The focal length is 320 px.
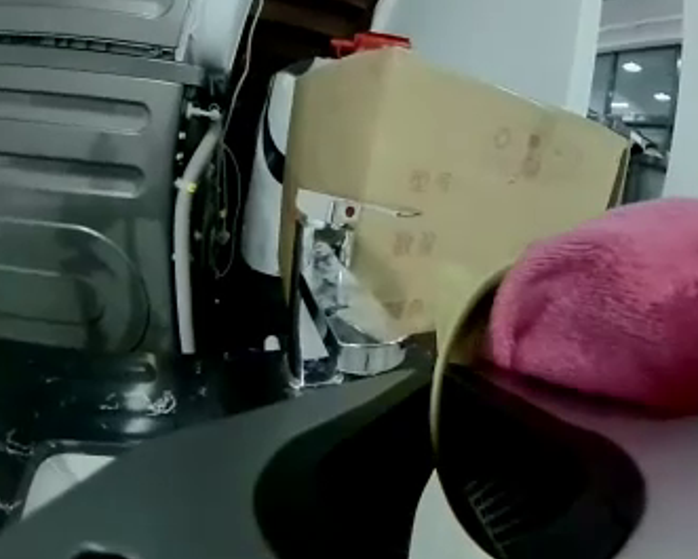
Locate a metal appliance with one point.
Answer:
(108, 43)

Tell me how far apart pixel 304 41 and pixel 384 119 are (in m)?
2.000

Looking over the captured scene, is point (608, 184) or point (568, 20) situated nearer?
point (608, 184)

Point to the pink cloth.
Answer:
(629, 294)

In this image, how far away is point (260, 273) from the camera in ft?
4.299

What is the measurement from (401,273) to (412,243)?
0.038 meters

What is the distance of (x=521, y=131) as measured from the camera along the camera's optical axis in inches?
13.01

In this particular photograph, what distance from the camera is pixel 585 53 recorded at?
1.688 ft

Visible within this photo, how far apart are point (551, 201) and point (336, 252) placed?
36.1cm

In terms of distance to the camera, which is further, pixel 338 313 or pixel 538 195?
pixel 538 195

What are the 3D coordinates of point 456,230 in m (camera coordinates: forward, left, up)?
(0.374, -0.131, 0.057)

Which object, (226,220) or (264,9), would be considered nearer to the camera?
(226,220)

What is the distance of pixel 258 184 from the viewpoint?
1.241 meters

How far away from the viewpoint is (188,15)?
382 millimetres

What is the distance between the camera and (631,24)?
2179 mm

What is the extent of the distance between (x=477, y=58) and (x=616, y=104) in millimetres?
4259

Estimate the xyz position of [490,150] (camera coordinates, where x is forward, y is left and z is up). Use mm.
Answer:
(331, -165, 152)

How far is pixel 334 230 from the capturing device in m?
0.255

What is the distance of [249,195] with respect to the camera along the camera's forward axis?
4.258 feet
